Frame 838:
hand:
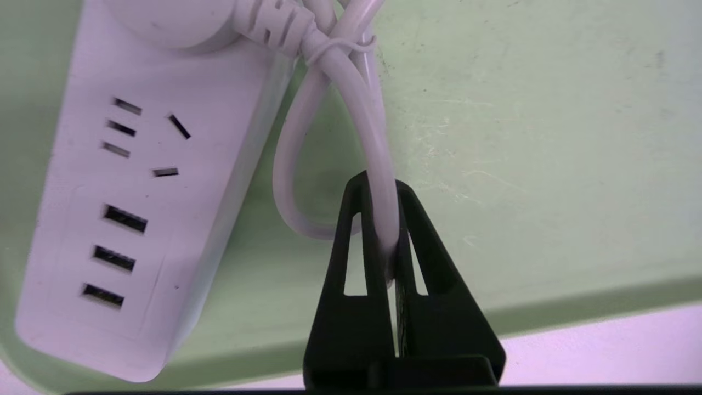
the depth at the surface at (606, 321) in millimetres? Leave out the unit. 183
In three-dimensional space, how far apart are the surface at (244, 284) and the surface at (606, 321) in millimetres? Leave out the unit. 184
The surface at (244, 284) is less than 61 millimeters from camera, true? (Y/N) N
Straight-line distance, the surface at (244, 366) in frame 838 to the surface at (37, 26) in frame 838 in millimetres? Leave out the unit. 148
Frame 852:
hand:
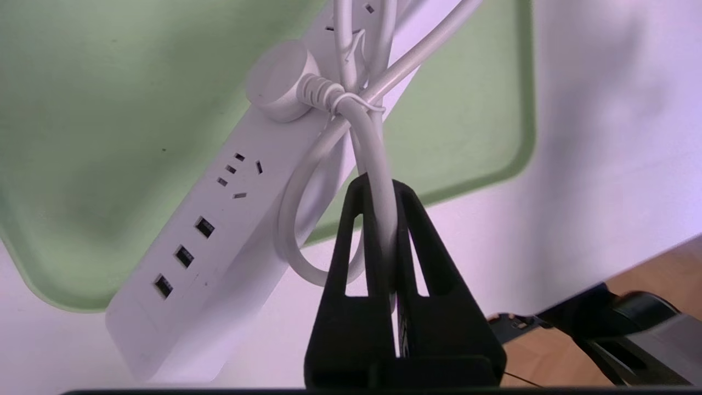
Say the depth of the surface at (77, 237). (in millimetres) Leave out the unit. 210
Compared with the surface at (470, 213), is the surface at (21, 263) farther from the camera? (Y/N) N
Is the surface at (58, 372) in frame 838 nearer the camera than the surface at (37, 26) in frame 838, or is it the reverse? surface at (37, 26) in frame 838
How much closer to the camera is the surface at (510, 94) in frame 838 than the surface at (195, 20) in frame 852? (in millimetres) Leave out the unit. 72
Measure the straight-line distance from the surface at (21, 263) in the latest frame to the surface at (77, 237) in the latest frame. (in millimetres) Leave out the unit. 33
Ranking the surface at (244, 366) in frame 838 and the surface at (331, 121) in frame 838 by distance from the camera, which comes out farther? surface at (244, 366) in frame 838
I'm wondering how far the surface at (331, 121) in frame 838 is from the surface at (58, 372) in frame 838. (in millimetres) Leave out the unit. 157
